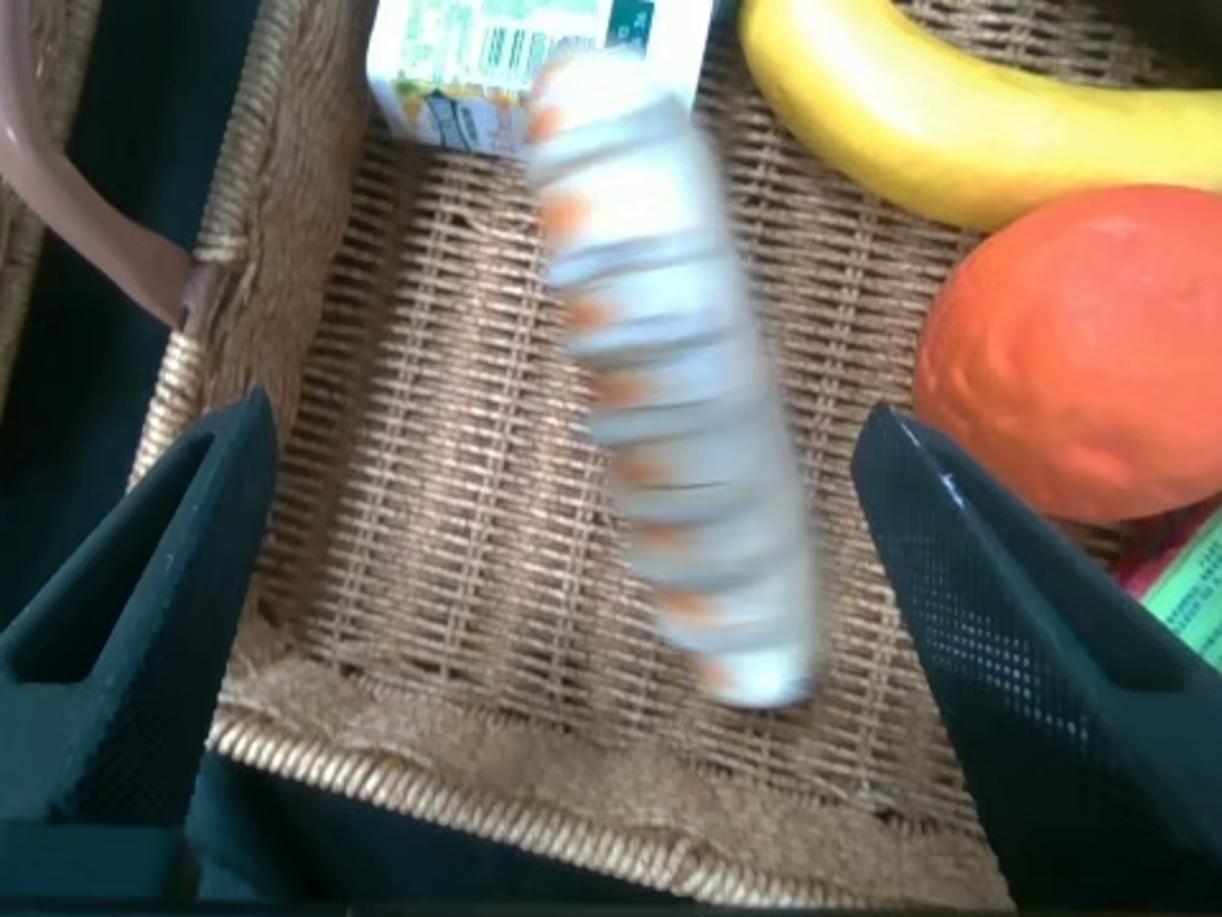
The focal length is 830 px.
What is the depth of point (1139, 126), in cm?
18.6
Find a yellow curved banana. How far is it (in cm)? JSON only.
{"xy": [963, 136], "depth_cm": 19.2}
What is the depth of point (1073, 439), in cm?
16.4
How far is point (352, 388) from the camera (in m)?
0.24
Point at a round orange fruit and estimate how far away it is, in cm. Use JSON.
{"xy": [1123, 347], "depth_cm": 15.6}
